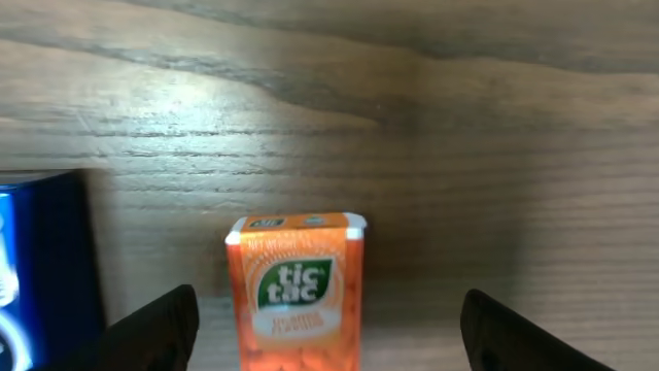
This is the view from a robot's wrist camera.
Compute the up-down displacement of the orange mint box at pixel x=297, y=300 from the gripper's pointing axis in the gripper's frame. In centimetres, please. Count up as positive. 0.7
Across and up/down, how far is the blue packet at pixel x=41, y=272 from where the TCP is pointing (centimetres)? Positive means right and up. (-7.7, 1.4)
